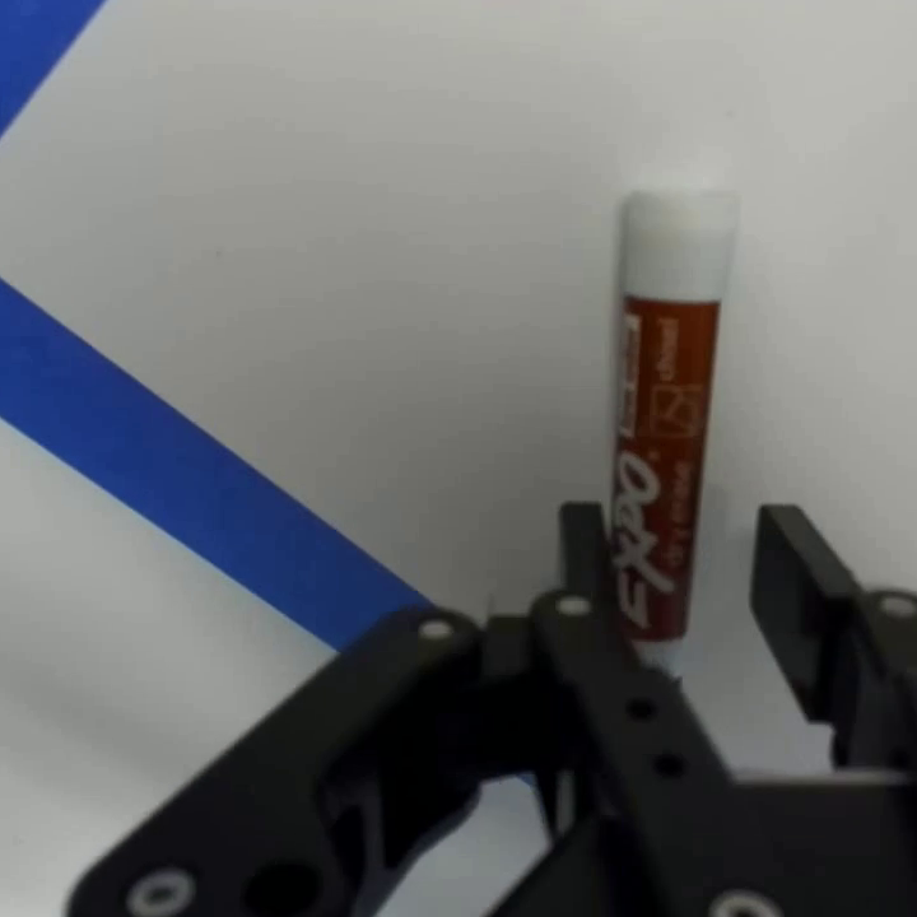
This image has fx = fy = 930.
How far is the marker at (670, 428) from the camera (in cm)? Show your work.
Actual span ≈ 1.7 cm
Edge pixels: (616, 422), (706, 433)
Span in the image = sqrt((706 - 616)^2 + (433 - 422)^2) = 91 px
Depth = focal length * actual span / span in the image = 930 * 1.7 / 91 = 17.4 cm
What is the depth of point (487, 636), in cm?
12.8
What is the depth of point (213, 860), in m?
0.083
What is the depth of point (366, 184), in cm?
15.8
